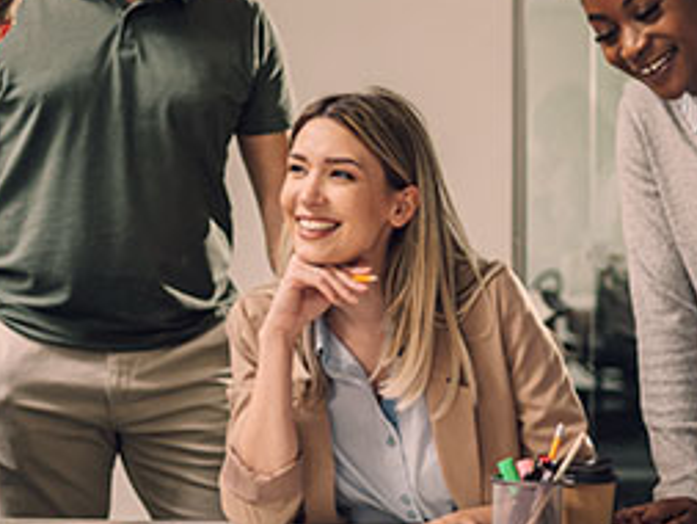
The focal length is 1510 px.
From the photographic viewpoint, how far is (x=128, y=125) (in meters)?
2.78

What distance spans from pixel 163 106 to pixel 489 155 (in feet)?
3.92

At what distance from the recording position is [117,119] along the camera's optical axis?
2764mm

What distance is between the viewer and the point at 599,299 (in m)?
3.63

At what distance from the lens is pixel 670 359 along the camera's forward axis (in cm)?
220

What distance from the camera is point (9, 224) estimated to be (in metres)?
2.77

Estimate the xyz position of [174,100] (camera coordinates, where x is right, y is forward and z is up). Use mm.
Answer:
(-321, 2775, 297)

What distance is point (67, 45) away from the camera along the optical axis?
2.75m

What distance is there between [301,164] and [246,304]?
22 cm

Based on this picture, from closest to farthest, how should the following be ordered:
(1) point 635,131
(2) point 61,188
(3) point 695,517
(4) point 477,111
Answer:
1. (3) point 695,517
2. (1) point 635,131
3. (2) point 61,188
4. (4) point 477,111

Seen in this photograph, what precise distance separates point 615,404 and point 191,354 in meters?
1.25

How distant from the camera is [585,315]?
11.9 feet

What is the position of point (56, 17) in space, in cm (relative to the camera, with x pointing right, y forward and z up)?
(-54, 276, 45)

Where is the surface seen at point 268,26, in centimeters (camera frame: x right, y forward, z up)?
(-15, 291, 45)

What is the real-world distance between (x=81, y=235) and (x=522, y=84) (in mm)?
1407

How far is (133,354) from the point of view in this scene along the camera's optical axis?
272 cm

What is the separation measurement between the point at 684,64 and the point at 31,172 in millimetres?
1219

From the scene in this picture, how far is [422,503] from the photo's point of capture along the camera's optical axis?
2.05 metres

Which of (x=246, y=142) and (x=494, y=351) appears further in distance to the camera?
(x=246, y=142)

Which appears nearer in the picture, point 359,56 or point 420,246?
point 420,246

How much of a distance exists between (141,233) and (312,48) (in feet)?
4.03

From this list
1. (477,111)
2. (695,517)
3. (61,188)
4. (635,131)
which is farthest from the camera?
(477,111)
